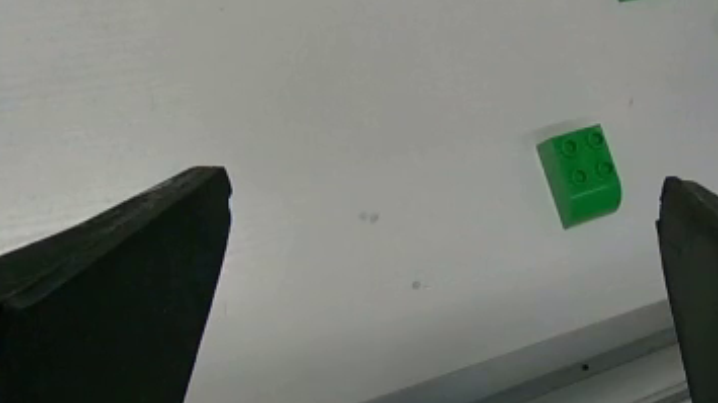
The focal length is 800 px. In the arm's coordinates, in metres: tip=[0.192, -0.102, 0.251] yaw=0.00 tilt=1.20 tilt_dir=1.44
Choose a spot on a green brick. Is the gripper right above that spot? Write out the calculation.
Green brick: pixel (577, 160)
Going straight down, the gripper lands at: (293, 283)
Gap right in the image ~ 0.140 m
Gap up in the image ~ 0.065 m
Image right, in the arm's axes = (cos(yaw), sin(yaw)) = (cos(0.00), sin(0.00)) = (1.000, 0.000)
Image up, in the arm's axes = (-sin(yaw), cos(yaw)) = (0.000, 1.000)
Move = gap right * image right + gap up * image up = 0.140 * (1.000, 0.000) + 0.065 * (0.000, 1.000) = (0.140, 0.065) m
Target = tip + move = (0.192, -0.102) + (0.140, 0.065) = (0.332, -0.037) m
Length of the move = sqrt(0.140**2 + 0.065**2) = 0.154 m
Lined up (within 0.02 m)? 0.154 >= 0.02, so no
